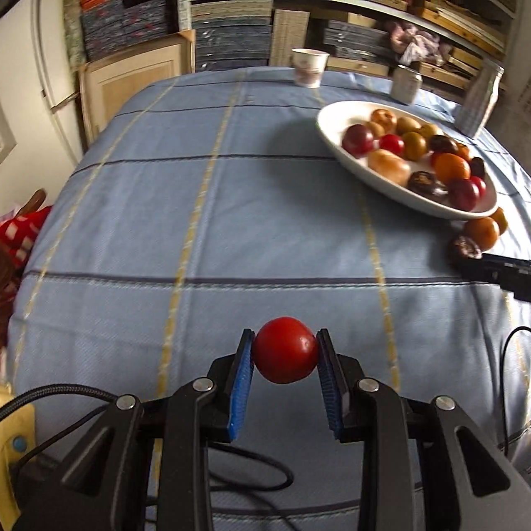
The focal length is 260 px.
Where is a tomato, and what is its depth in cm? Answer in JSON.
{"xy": [284, 348], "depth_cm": 10.4}
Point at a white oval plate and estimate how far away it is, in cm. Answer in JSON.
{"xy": [340, 115], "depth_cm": 30.0}
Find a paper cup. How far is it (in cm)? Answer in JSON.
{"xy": [309, 62], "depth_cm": 37.5}
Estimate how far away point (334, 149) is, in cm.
22.9
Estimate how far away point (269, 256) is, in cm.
20.0
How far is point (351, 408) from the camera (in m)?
0.07
